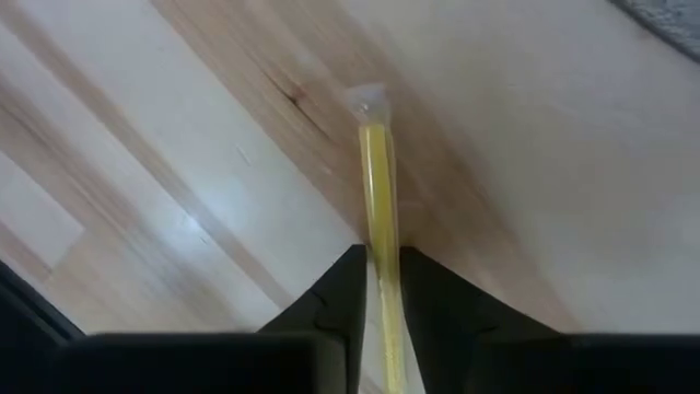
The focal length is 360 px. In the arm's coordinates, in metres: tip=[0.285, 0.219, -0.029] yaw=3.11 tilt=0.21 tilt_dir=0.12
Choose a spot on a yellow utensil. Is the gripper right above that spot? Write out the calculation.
Yellow utensil: at (377, 187)
Spot straight below the gripper: (385, 259)
Error right in the picture ≈ -0.001 m
Error up in the picture ≈ 0.029 m
Picture right, in the arm's axes = (cos(yaw), sin(yaw)) = (cos(3.11), sin(3.11)) = (-1.000, 0.032)
Picture up, in the arm's axes = (-sin(yaw), cos(yaw)) = (-0.032, -1.000)
Move = error right × picture right + error up × picture up = -0.001 × (-1.000, 0.032) + 0.029 × (-0.032, -1.000) = (0.000, -0.029) m
Goal = tip + move = (0.285, 0.219) + (0.000, -0.029) = (0.285, 0.190) m
Distance to move = √(0.000² + (-0.029)²) = 0.029 m
Lined up (within 0.02 m)? 0.029 ≥ 0.02, so no
